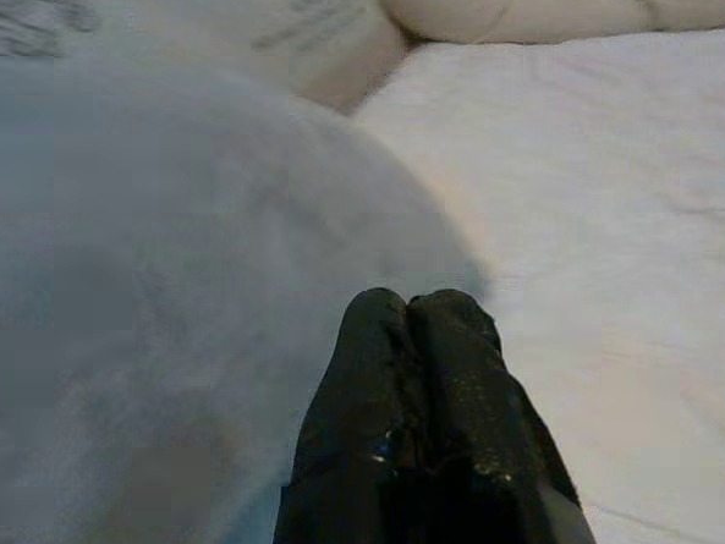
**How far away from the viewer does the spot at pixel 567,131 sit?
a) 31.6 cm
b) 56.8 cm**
b)

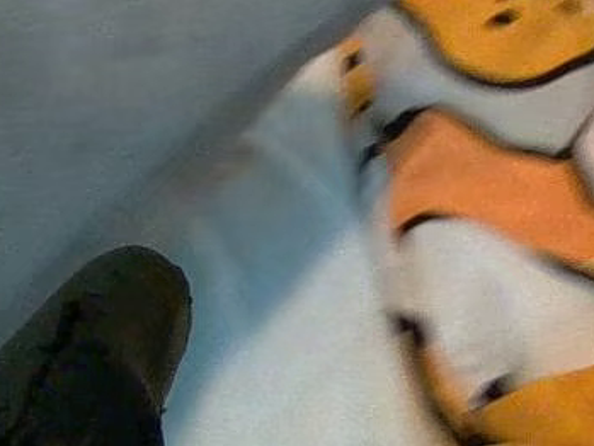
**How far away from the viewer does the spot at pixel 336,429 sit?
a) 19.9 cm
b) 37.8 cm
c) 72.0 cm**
a)

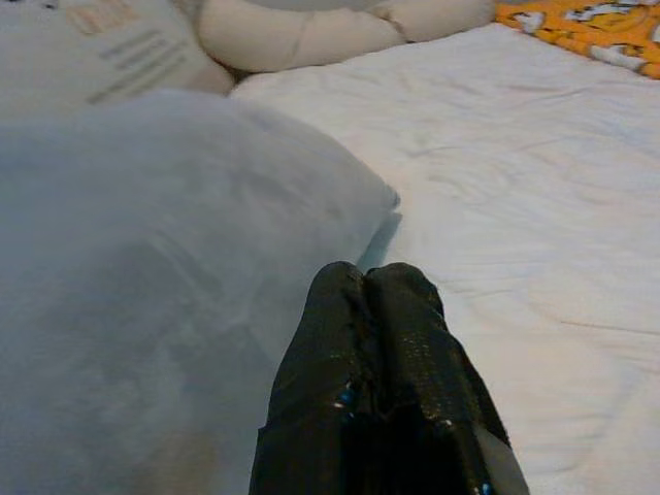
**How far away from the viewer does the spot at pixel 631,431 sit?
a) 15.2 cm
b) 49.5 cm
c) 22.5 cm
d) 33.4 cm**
c)

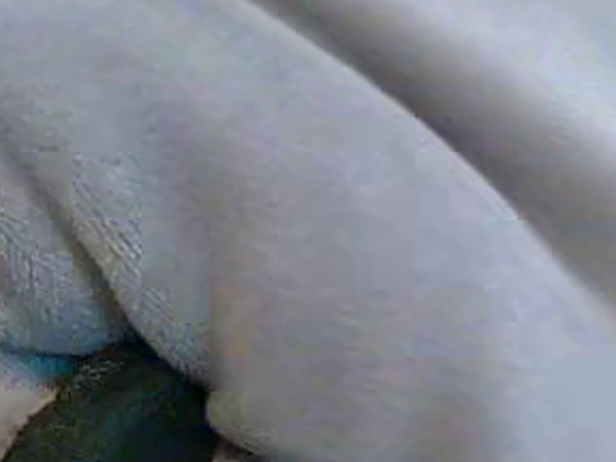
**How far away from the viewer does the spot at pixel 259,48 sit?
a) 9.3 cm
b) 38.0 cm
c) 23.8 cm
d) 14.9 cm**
a)

